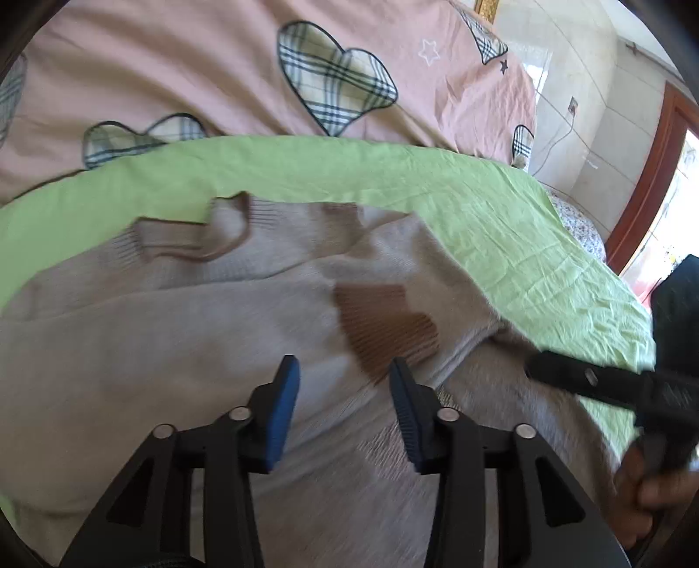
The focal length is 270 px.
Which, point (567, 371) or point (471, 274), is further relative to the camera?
point (471, 274)

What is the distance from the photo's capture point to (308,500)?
0.117 meters

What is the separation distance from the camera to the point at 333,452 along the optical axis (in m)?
0.141

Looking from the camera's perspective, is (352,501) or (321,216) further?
(321,216)

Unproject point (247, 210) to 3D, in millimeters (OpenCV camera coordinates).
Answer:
(-88, -76, 226)

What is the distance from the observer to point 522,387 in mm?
180

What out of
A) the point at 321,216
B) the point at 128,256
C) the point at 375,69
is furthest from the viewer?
the point at 375,69

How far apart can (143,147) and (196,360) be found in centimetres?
32.0

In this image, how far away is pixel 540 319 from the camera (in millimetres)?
248

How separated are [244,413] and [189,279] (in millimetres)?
126

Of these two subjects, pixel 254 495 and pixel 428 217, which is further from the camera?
pixel 428 217

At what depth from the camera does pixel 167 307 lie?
15.7cm

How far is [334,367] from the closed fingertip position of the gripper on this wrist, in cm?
5.1

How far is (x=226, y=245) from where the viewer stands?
0.599ft

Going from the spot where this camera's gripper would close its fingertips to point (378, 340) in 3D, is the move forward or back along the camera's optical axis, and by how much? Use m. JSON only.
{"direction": "forward", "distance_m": 0.059}

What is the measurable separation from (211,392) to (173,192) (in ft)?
0.734

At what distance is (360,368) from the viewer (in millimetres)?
181

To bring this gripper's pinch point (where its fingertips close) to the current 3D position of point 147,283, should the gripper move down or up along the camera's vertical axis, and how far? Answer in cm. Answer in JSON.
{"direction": "up", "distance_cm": 4.2}

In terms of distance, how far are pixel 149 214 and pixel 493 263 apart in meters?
0.393

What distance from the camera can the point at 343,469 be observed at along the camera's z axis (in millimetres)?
135

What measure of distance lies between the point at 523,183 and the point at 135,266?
30.25 inches

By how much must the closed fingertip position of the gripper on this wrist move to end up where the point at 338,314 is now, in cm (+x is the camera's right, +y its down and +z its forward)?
(-0.4, -1.9, 7.3)

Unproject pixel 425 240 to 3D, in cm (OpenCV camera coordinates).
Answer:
(8.7, -5.7, 27.5)

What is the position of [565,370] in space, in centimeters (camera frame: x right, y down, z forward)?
(11.8, 4.1, 10.4)

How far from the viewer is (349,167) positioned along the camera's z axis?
1.155 feet

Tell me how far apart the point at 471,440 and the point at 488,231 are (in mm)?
361

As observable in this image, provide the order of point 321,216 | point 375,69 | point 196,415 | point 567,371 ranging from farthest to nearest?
point 375,69
point 321,216
point 196,415
point 567,371
